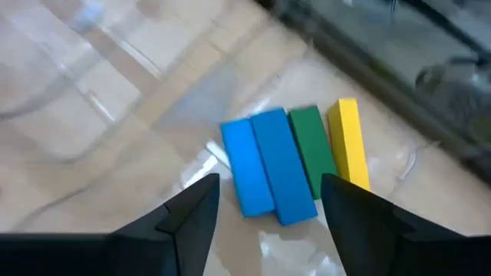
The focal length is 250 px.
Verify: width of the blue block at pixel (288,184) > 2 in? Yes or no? No
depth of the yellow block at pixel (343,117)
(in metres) Somewhere near 0.20 m.
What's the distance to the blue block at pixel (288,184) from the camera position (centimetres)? 19 cm.
